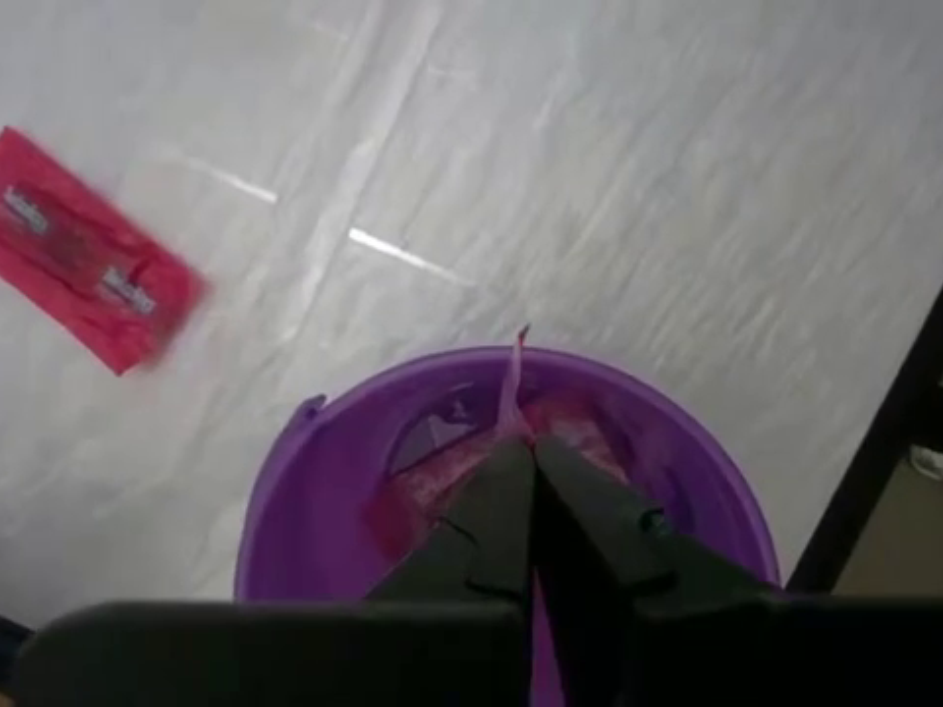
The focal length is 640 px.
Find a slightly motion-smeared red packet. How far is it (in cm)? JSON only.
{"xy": [65, 250], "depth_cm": 28.2}
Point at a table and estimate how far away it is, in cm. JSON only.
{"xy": [401, 250], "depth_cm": 28.1}
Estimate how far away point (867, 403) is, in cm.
28.1
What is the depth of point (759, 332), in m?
0.280
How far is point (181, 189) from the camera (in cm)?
28.0
